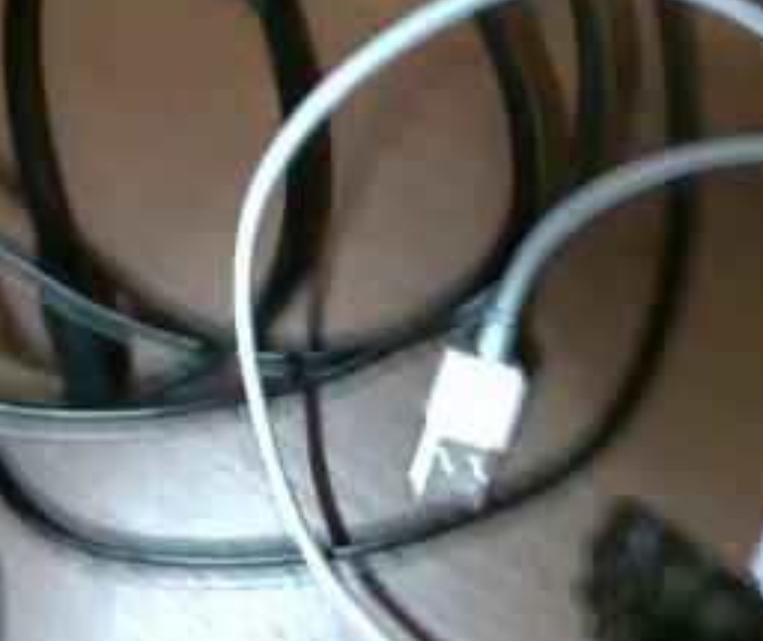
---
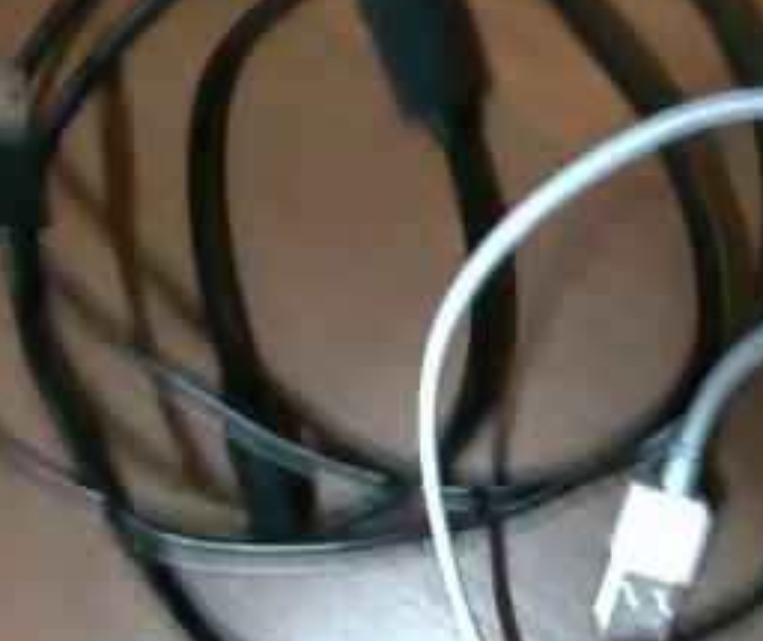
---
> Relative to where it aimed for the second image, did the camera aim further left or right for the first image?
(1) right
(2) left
(1) right
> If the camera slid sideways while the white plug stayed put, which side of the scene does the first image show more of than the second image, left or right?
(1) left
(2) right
(2) right
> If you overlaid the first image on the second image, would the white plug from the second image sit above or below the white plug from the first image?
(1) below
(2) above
(1) below
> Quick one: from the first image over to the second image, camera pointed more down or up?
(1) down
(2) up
(2) up
